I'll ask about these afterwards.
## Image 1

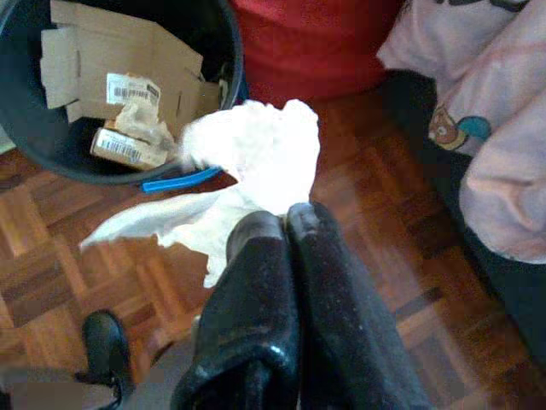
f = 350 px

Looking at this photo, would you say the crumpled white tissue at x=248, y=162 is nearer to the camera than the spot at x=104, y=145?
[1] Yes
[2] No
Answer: 1
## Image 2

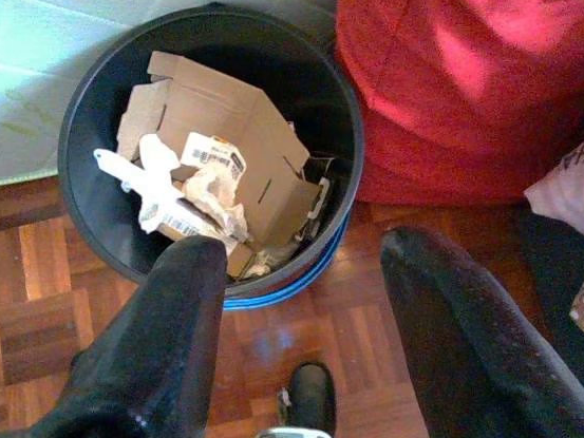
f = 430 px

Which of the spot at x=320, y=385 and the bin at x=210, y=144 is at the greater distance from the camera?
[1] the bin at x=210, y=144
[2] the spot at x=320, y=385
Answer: 2
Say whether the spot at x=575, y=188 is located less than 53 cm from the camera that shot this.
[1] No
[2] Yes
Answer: 2
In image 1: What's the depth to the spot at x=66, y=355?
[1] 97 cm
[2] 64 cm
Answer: 2
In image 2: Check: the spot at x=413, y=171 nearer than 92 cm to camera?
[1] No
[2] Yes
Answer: 2
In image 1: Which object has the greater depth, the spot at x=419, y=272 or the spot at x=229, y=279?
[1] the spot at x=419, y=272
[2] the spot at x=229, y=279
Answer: 1
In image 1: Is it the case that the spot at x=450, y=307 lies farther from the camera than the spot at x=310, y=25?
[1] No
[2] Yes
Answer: 2
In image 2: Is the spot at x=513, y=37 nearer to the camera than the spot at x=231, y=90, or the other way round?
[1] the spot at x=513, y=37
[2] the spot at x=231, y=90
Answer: 1
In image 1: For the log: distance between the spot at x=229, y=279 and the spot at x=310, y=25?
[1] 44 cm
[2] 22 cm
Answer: 1
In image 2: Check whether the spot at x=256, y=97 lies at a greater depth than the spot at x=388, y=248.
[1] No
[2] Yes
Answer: 2
